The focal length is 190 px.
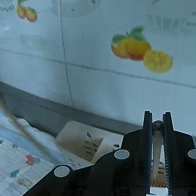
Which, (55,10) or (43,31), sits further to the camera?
(43,31)

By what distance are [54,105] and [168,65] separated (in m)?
0.280

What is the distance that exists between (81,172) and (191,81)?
0.244 metres

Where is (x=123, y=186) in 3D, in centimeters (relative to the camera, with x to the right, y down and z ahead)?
(0.8, 3.7, 7.4)

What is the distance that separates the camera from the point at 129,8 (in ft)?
0.818

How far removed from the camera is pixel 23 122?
510 mm

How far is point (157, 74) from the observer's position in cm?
28.8

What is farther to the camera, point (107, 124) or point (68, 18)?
point (107, 124)

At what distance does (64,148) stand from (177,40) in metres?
0.245

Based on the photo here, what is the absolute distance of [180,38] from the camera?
9.36 inches

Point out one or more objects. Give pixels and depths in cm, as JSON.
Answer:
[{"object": "slotted holder", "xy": [86, 141], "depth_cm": 34.7}]

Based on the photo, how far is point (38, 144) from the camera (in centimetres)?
47.8

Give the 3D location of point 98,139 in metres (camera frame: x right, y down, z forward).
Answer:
(-0.001, 0.073, 0.337)

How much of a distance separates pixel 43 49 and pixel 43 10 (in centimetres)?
8.0

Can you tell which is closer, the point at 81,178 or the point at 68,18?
the point at 81,178

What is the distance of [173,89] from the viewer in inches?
11.39

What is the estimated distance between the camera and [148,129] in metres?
0.100

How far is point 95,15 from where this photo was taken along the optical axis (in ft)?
0.918
